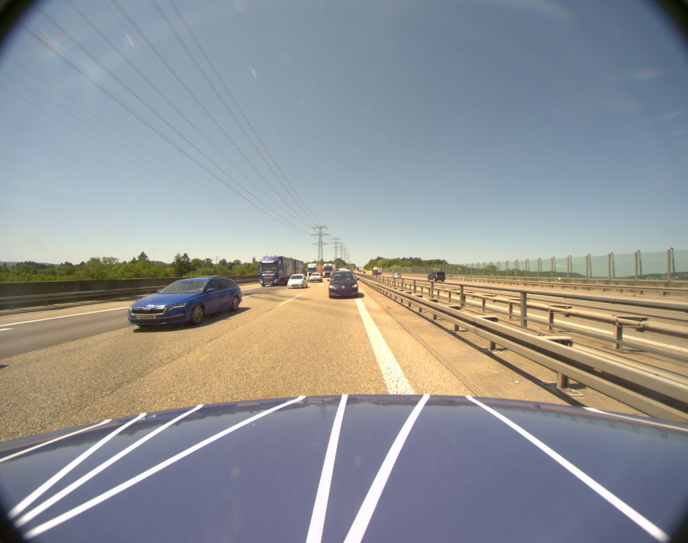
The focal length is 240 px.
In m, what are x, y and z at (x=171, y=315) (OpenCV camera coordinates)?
(-4.86, 1.15, 6.75)

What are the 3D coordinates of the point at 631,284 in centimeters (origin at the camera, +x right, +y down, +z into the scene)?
(2394, 88, 2024)

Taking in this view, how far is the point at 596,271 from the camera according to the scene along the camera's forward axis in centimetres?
2318

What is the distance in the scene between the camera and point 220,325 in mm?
8118

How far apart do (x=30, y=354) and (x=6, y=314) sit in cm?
998

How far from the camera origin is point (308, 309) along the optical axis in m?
11.0

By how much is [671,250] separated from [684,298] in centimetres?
372

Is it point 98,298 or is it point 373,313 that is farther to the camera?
point 98,298

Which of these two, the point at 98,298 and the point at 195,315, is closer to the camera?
the point at 195,315

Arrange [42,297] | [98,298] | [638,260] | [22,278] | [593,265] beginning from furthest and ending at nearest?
[22,278], [593,265], [638,260], [98,298], [42,297]

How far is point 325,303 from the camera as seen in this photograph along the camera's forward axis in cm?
1303

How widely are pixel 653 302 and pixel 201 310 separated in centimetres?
2564

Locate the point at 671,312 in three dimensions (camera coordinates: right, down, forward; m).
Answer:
(14.23, 1.70, 10.55)

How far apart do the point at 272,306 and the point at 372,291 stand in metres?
8.25

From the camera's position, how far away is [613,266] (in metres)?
21.7

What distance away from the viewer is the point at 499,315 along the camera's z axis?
853cm

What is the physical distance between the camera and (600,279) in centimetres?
2274

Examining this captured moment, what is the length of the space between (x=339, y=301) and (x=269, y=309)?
3876 mm

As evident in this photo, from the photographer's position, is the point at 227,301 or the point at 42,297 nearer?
the point at 227,301

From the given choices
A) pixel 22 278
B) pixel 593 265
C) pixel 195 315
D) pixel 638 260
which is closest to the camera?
pixel 195 315

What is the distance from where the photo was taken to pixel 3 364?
4.86 metres

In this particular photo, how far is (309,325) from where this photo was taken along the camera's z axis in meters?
7.67

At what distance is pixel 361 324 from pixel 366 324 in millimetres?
159
